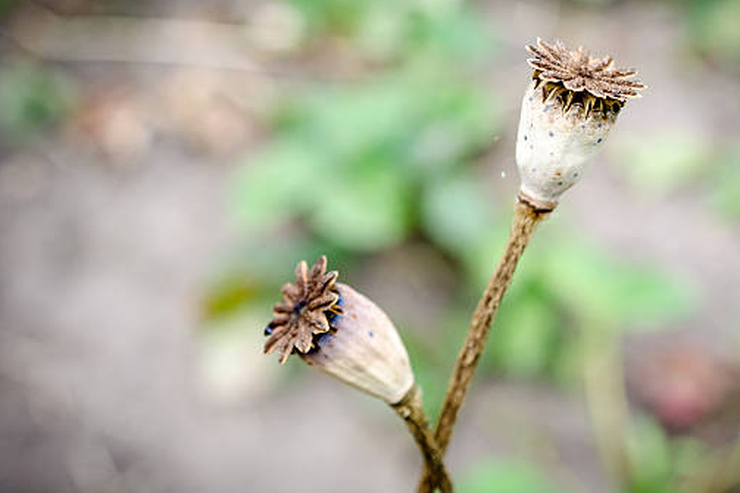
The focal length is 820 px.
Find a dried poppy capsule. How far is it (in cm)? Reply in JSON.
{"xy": [565, 118], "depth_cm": 9.9}
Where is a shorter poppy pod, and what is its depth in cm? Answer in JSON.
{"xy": [340, 334], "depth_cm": 10.4}
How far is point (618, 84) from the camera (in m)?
0.099
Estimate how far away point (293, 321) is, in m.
0.103
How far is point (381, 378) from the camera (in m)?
0.105
